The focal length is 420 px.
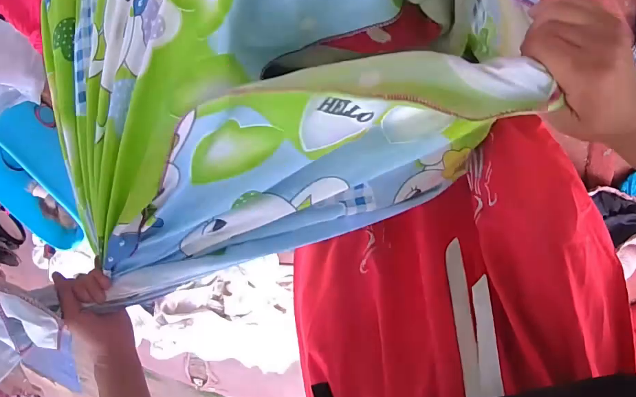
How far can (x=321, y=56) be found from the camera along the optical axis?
51.1cm

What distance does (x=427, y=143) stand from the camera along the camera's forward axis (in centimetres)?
59.2

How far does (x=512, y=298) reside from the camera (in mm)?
537

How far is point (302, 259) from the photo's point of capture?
34.87 inches

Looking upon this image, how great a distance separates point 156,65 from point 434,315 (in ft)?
1.727

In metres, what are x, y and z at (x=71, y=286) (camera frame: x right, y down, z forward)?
(-0.306, 0.117, 0.451)

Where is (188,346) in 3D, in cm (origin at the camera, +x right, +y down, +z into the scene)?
(-48.2, 54.4, 142.9)

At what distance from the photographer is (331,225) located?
23.75 inches

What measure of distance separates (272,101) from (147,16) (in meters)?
0.198

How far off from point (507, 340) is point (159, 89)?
542 mm

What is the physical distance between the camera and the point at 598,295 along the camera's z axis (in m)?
0.486

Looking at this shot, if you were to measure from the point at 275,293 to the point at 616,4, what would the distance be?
135.5cm

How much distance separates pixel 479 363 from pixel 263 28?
1.713 ft

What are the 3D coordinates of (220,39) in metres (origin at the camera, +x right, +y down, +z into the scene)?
(-0.106, -0.161, 0.410)

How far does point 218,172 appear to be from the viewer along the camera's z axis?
1.554 ft

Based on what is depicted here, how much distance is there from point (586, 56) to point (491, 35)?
0.186 meters

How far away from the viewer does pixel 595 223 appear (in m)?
0.546

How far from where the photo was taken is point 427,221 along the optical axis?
785 mm
